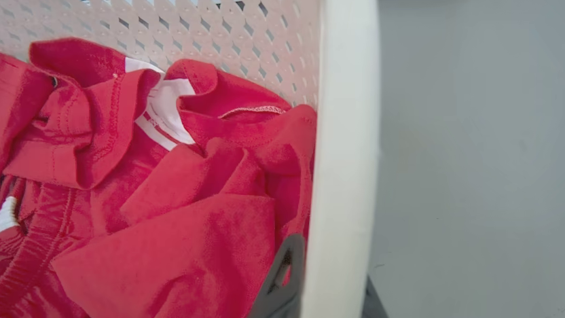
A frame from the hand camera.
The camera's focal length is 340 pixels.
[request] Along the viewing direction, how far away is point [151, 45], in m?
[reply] Approximately 0.209 m.
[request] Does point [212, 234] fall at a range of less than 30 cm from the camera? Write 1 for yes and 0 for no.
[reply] 1
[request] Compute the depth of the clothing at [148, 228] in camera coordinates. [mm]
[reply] Maybe 152 mm.
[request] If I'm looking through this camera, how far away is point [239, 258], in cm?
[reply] 15.0 cm from the camera.
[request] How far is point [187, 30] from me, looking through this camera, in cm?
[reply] The camera is 20.3 cm from point [187, 30].
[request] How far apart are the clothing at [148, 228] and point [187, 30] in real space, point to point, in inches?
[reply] Somewhere around 4.4 in.
